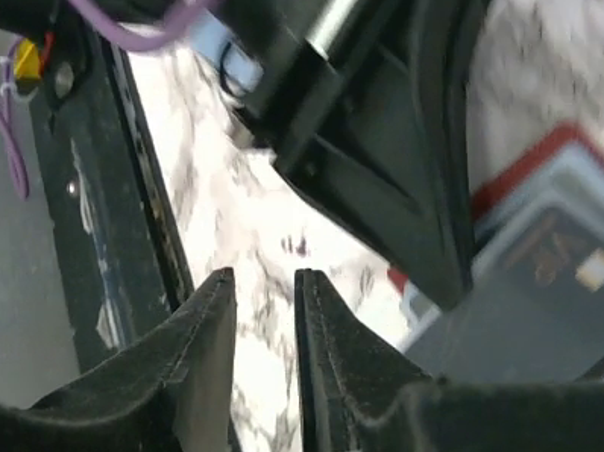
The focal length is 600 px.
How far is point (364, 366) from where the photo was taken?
8.6cm

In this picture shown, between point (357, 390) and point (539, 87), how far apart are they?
20.9cm

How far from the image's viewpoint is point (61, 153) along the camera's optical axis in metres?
0.524

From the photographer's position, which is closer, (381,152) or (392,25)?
(392,25)

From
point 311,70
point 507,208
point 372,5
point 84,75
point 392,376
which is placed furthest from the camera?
point 84,75

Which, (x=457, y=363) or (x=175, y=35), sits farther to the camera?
(x=457, y=363)

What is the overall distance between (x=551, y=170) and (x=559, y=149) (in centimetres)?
1.5

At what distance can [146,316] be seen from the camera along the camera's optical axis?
1.382 feet

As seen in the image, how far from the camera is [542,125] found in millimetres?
245

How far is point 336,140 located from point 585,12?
0.115 m

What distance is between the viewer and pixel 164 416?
0.257 ft

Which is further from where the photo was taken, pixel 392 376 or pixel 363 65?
pixel 363 65

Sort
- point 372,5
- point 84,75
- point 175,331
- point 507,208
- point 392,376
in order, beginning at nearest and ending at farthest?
point 392,376
point 175,331
point 372,5
point 507,208
point 84,75

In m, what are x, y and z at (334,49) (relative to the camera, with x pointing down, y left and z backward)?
(-0.059, -0.011, -0.197)

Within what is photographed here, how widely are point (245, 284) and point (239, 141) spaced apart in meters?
0.152

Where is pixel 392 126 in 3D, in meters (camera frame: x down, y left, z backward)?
(-0.036, -0.032, -0.214)

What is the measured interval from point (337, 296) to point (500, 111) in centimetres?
16.8

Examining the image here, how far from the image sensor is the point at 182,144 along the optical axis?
0.409m

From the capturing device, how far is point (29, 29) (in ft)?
1.749

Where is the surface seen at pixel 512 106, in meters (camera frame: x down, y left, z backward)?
(-0.051, -0.090, -0.254)

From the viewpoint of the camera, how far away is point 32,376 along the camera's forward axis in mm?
525

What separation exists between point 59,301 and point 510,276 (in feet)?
1.324

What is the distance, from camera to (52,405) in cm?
6.9
